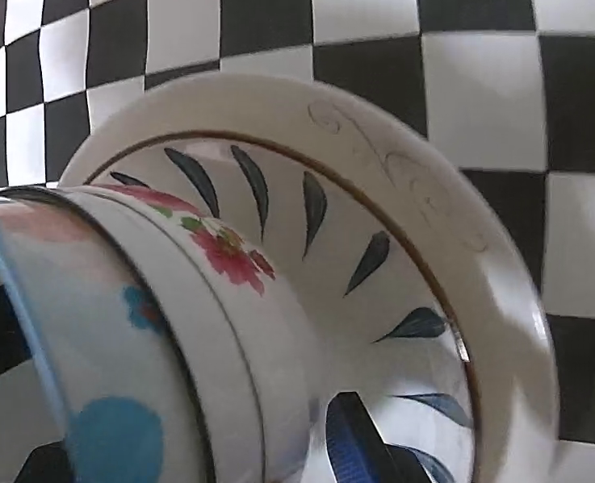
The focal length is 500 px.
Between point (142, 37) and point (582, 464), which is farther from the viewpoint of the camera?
point (142, 37)

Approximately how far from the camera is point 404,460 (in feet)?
0.288

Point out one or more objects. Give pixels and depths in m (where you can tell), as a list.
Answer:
- flowered bowl [224,292]
- blue-rimmed bowl [95,413]: 0.066 m

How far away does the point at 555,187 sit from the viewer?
4.70 inches

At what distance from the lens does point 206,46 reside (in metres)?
0.159

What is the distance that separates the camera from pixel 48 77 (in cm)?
19.8

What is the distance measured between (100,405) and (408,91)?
0.112 metres

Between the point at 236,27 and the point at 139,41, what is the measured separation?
0.044 metres

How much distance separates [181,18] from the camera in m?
0.162

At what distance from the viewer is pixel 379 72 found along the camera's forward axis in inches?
5.34

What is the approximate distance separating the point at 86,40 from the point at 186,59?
5.8 centimetres

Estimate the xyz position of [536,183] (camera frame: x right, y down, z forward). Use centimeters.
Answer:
(6.5, -1.6, 12.2)

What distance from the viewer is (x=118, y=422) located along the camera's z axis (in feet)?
0.226

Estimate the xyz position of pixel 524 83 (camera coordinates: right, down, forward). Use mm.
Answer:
(62, -43, 119)

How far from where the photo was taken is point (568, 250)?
12.0 cm

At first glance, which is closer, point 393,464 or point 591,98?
point 393,464

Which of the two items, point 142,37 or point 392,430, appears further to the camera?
point 142,37

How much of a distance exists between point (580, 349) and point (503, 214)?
0.044 metres
